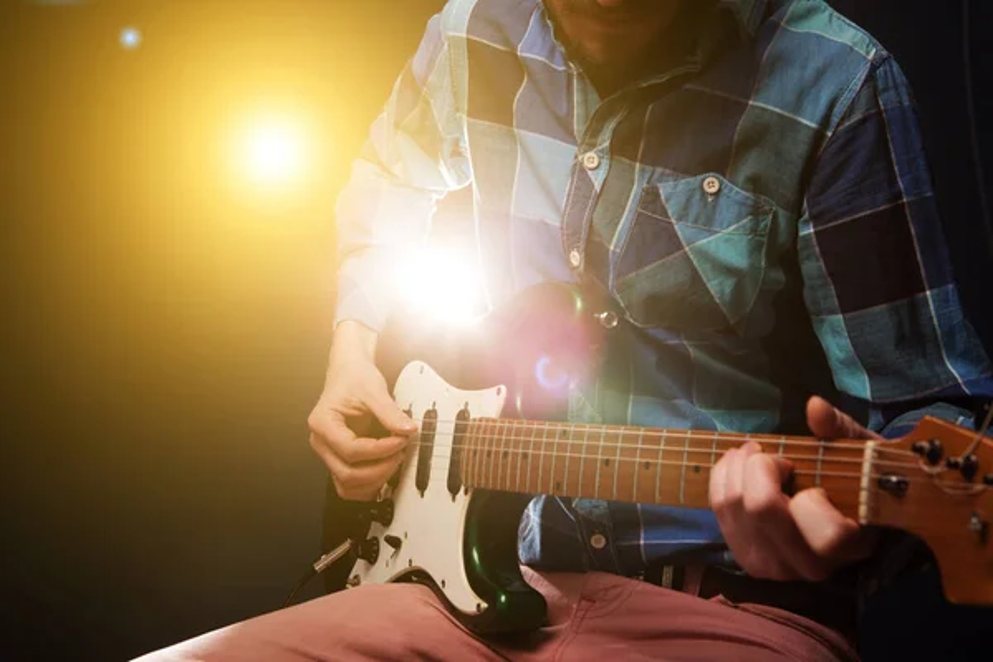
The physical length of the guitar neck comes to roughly 1.3 feet.
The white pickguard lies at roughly 4.9 feet from the camera.
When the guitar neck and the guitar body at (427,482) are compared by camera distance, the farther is the guitar body.
